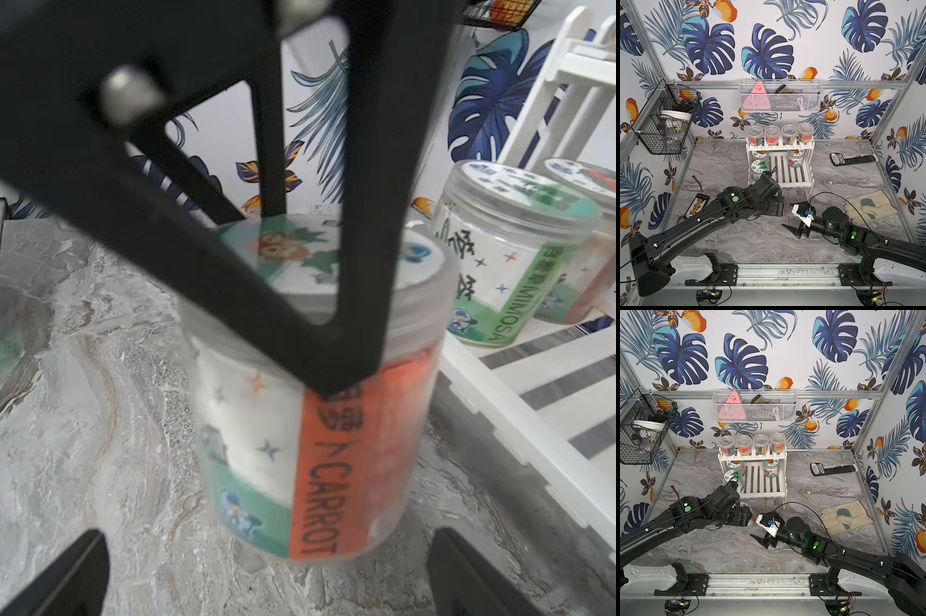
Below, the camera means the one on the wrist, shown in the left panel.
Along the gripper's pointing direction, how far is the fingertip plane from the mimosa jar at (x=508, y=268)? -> 0.15 meters
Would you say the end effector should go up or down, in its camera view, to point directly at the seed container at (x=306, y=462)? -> up
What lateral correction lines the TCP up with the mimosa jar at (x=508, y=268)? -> right by 0.13 meters
